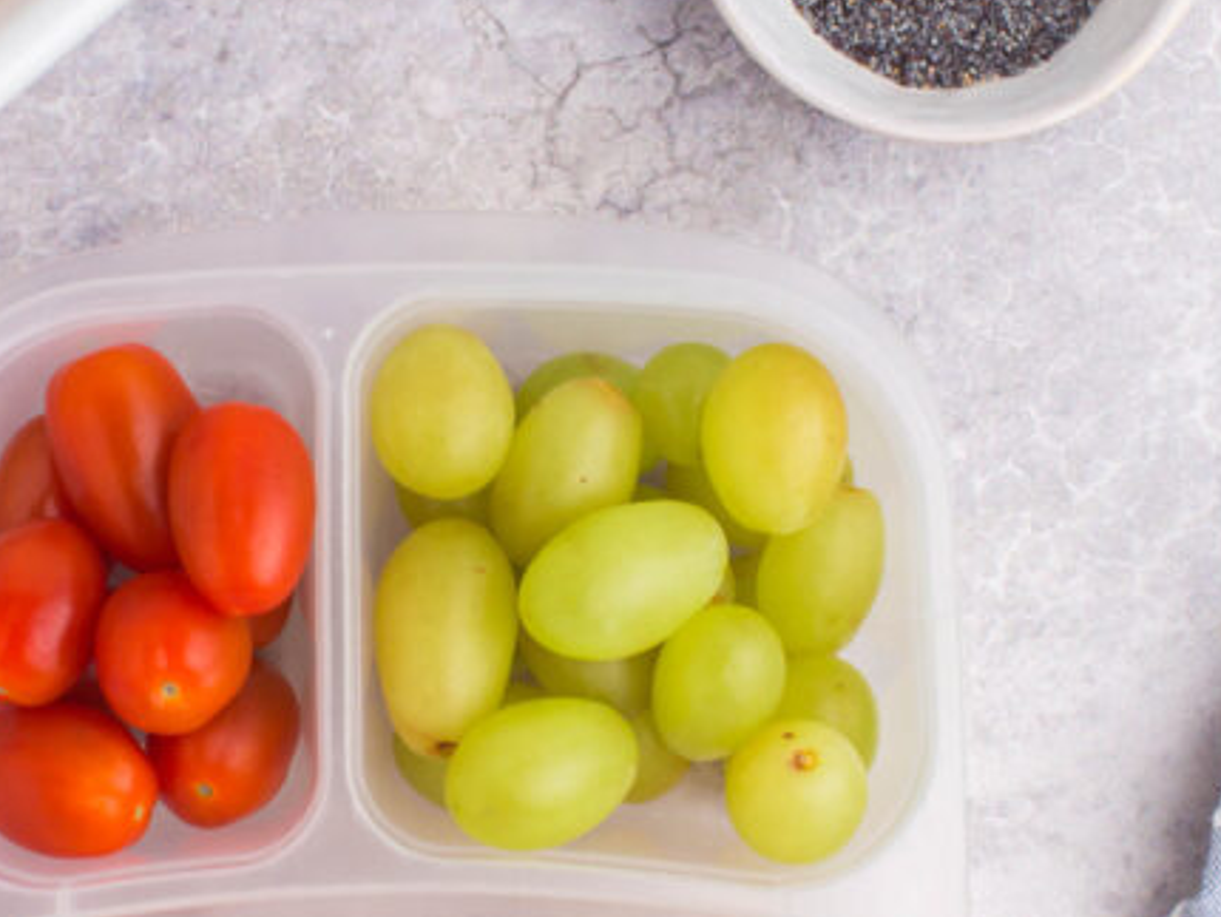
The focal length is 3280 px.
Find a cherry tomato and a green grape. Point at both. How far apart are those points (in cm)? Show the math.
Cherry tomato: at (120, 447), depth ≈ 42.6 cm
Green grape: at (444, 628), depth ≈ 42.1 cm
Offset in the image plane ≈ 4.8 cm
Depth offset = 42.6 - 42.1 = 0.5 cm
Distance = sqrt(offset in the image plane^2 + depth offset^2) = sqrt(4.8^2 + 0.5^2) = 4.8 cm
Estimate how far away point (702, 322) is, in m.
0.448
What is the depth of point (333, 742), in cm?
44.0
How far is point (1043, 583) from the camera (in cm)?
46.4
